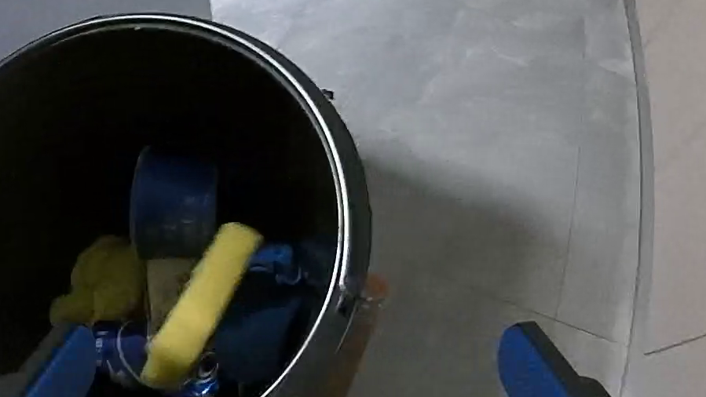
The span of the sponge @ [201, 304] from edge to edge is 2.5 centimetres.
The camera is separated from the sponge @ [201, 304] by 23.8 centimetres.
